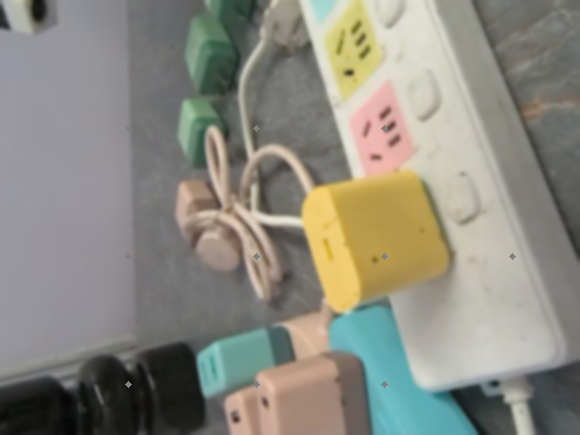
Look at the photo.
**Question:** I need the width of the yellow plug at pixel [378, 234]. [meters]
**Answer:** The true width of the yellow plug at pixel [378, 234] is 0.048 m.

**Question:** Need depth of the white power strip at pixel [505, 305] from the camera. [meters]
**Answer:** Along the camera's viewing axis, the white power strip at pixel [505, 305] is 0.180 m out.

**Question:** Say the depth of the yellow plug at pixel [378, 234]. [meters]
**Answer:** Along the camera's viewing axis, the yellow plug at pixel [378, 234] is 0.185 m out.

